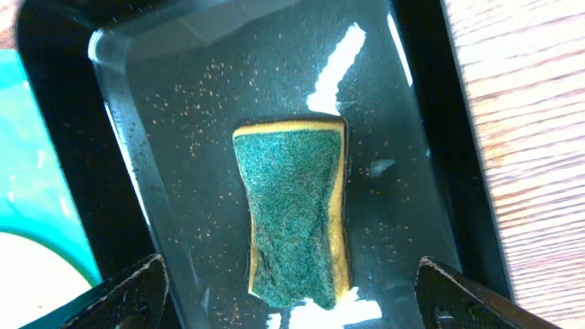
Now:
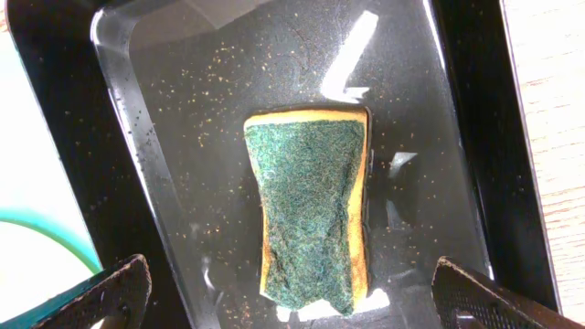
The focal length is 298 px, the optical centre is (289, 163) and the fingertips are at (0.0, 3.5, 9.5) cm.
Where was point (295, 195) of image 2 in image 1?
[280, 198]
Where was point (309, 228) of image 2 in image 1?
[293, 228]
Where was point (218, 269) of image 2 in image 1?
[209, 272]
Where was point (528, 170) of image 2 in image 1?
[481, 172]
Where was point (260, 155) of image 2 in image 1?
[247, 162]
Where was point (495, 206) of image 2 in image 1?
[461, 207]
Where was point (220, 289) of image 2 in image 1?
[211, 292]
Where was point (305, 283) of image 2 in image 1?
[290, 281]
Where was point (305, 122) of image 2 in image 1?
[288, 132]
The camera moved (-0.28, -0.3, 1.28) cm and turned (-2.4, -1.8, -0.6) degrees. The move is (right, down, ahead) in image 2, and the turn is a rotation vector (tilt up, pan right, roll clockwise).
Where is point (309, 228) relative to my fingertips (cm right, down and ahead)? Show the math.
Same point in image 1: (293, 228)
Lens distortion: small, but the shift is too small to rely on once the turn is undone
Depth ≈ 13.1 cm
Right of the camera = (x - centre x) · depth / focal length = (309 - 289) · 13.1 / 298 = 0.9 cm
Down from the camera = (y - centre y) · depth / focal length = (228 - 163) · 13.1 / 298 = 2.9 cm
Offset = (right, down, depth) - fingertips = (0.9, 2.9, 13.1) - (0.0, 3.5, 9.5) = (0.9, -0.6, 3.6) cm
Between the fingers? no
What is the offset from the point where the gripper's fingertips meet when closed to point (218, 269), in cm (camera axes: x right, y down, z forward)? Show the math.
Same point in image 1: (209, 272)
Lens distortion: small, but the shift is too small to rely on once the turn is undone
Depth ≈ 17.5 cm
Right of the camera = (x - centre x) · depth / focal length = (218 - 289) · 17.5 / 298 = -4.2 cm
Down from the camera = (y - centre y) · depth / focal length = (269 - 163) · 17.5 / 298 = 6.2 cm
Offset = (right, down, depth) - fingertips = (-4.2, 6.2, 17.5) - (0.0, 3.5, 9.5) = (-4.2, 2.7, 8.0) cm
Between the fingers? no
